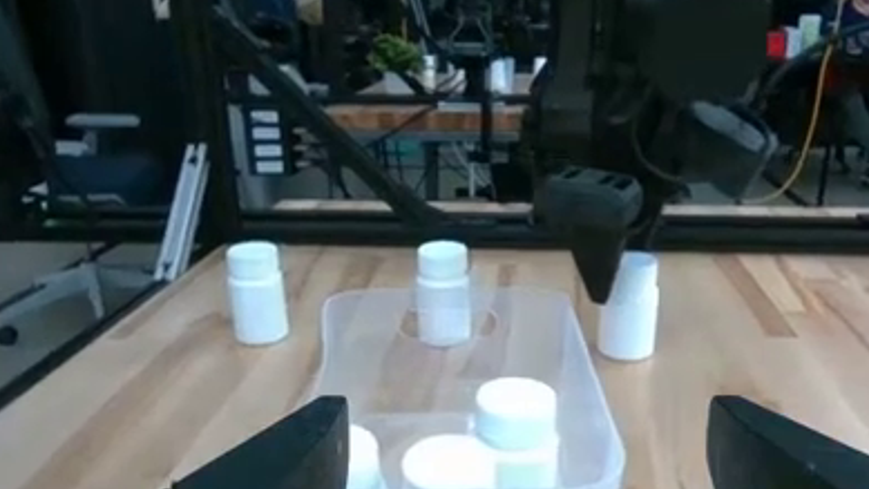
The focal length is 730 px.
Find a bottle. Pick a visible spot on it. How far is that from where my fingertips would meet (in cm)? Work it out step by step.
Where the fingertips would meet: at (548, 440), depth ≈ 10.9 cm
Bottle: at (253, 262), depth ≈ 52.3 cm
Forward = object depth - fingertip depth = 52.3 - 10.9 = 41.4 cm
Right of the fingertips ≈ -17.2 cm
Down from the fingertips ≈ -5.8 cm
Straight-line distance = √(forward² + right² + down²) = √(41.4² + (-17.2)² + (-5.8)²) = 45.2 cm
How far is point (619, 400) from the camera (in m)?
0.46
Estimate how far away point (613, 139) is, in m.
0.40
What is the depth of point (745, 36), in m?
0.34
